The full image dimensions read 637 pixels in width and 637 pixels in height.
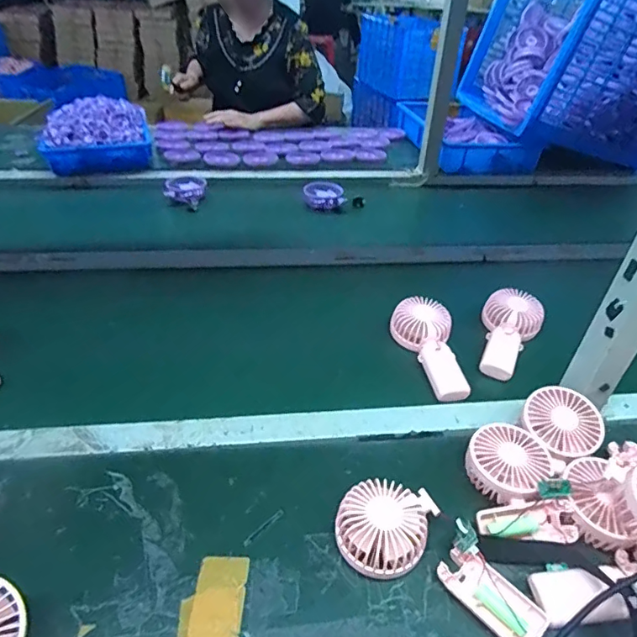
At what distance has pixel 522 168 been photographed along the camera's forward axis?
1.355 metres

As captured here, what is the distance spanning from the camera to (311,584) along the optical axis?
1.478ft

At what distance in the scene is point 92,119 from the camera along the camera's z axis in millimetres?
1273

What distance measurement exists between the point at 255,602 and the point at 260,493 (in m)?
0.111

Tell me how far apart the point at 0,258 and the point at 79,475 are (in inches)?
21.93

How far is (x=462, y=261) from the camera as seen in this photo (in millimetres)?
944

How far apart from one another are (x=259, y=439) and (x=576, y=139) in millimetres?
1287

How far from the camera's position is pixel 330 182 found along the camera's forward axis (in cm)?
121.2

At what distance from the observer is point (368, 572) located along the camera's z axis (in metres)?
0.448

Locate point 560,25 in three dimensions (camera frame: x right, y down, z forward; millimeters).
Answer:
(787, -950, 1560)

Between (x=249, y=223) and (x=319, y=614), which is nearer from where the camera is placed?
(x=319, y=614)

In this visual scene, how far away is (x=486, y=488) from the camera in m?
0.527

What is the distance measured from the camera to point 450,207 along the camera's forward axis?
1.225 meters

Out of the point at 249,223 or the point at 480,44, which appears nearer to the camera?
the point at 249,223

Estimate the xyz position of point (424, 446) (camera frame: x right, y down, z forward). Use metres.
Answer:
(0.128, 0.154, 0.577)

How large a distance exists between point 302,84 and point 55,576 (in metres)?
1.583

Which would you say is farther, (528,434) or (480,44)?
(480,44)

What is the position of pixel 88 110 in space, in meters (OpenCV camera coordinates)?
(-0.618, -0.559, 1.292)

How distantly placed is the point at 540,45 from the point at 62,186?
148.7 centimetres

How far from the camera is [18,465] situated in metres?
0.543

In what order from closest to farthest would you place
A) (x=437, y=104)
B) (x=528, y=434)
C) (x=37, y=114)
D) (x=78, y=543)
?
(x=78, y=543), (x=528, y=434), (x=437, y=104), (x=37, y=114)

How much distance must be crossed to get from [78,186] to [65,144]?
4.84 inches

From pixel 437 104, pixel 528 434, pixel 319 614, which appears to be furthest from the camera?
pixel 437 104
